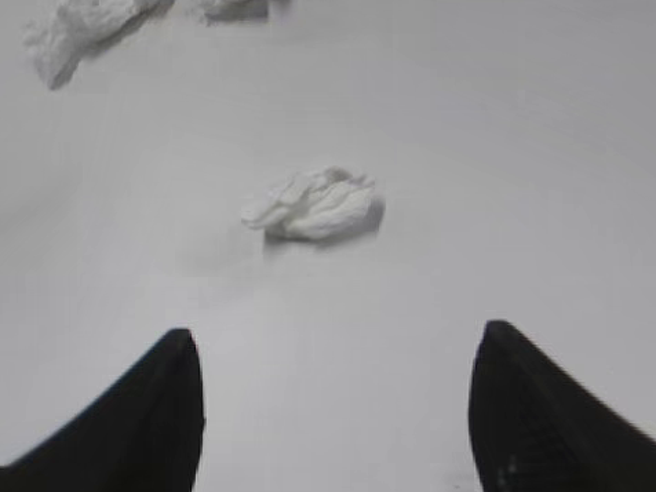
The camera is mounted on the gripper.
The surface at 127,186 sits 344 millimeters from the camera.
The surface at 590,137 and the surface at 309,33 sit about 159 millimeters from each other.
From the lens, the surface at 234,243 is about 329 millimeters away.
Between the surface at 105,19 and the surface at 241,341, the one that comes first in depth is the surface at 241,341.
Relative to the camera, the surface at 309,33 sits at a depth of 372 millimeters.
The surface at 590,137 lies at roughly 338 millimeters from the camera.
